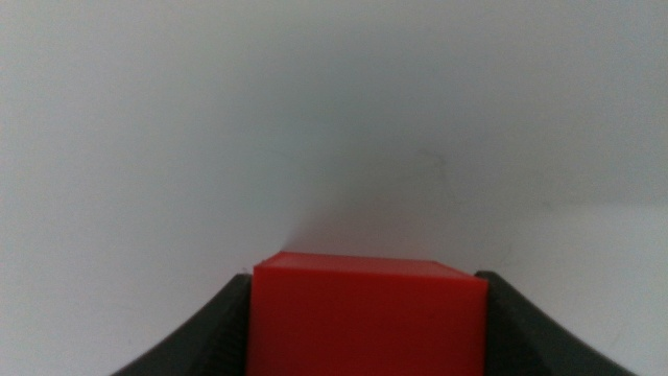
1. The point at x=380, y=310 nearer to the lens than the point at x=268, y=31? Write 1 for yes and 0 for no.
1
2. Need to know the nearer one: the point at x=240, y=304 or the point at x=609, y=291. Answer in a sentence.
The point at x=240, y=304 is nearer the lens.
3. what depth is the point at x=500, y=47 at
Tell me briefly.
14.9 centimetres or so.
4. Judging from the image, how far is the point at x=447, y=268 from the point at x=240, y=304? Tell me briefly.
Estimated: 6.4 centimetres.
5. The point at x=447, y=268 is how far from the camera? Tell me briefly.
About 13.5 centimetres from the camera.
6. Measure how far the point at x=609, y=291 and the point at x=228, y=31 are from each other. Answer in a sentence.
My estimate is 14.3 centimetres.
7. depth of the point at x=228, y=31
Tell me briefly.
Somewhere near 14.2 centimetres.
